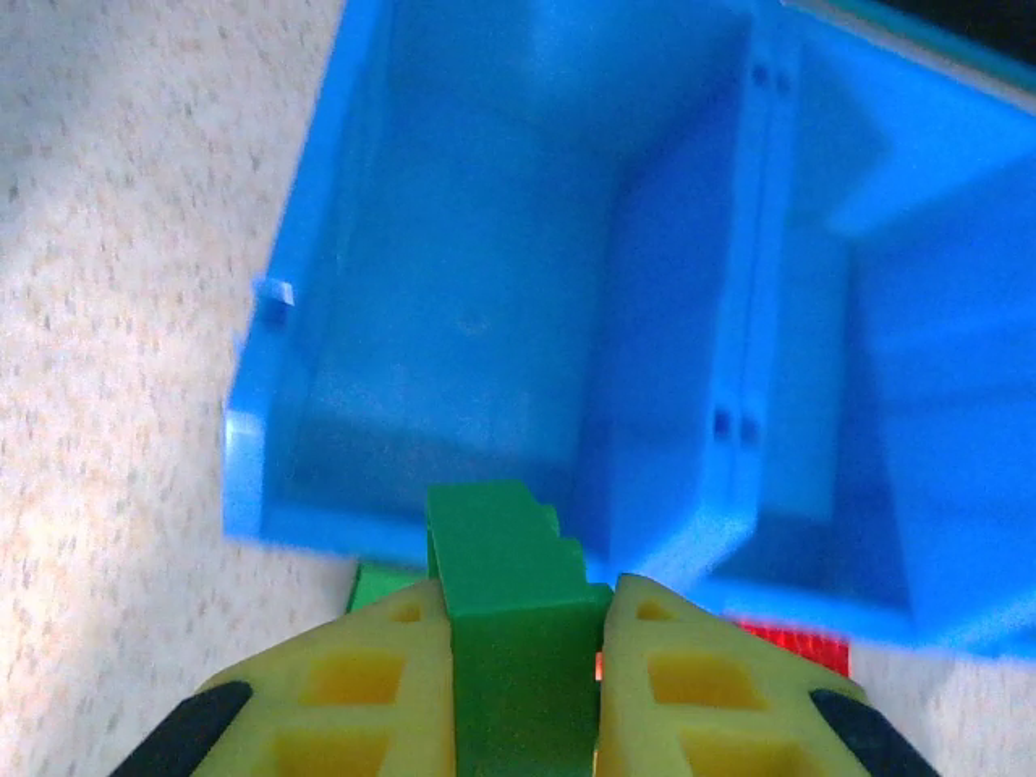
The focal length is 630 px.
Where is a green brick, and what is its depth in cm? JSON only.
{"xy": [526, 614], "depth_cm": 7.5}
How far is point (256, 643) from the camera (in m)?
0.257
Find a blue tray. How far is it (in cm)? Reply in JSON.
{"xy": [682, 266], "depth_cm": 24.8}
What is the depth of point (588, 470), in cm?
28.4
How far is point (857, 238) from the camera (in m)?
0.367
